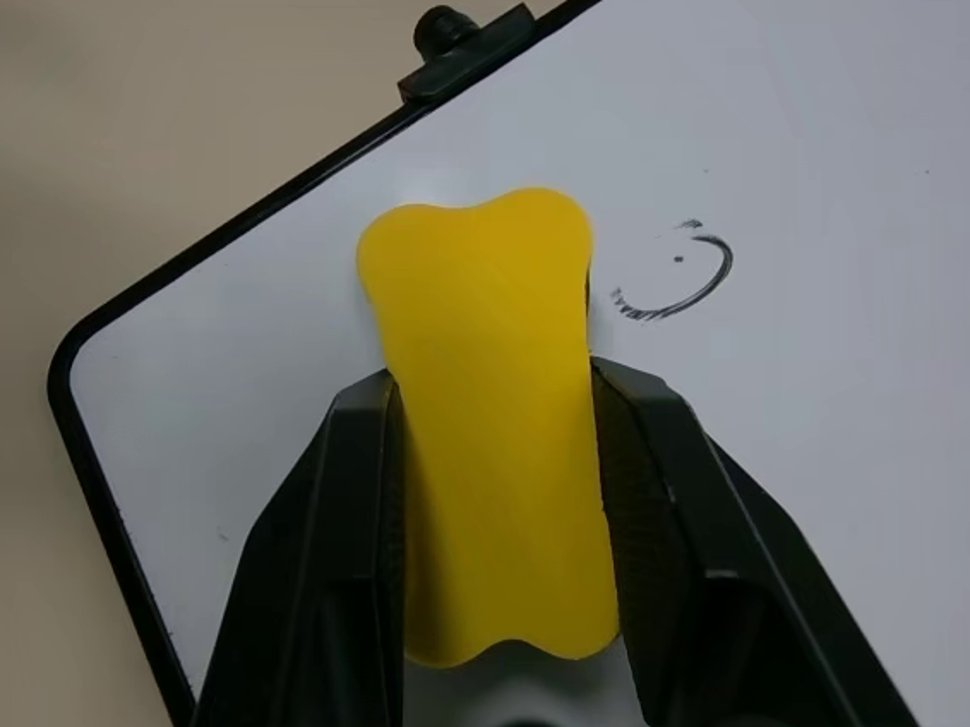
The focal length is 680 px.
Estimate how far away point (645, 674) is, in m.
0.074
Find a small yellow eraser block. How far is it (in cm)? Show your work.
Position in the image: (475, 288)
Edges: (471, 208), (501, 639)
Apparent size = √((501 − 471)² + (639 − 208)²) = 432 px
True size ≈ 6.2 cm
Distance from the camera = focal length × true size / apparent size = 680 × 6.2 / 432 = 9.8 cm
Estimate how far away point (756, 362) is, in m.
0.110
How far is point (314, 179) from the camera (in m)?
0.140
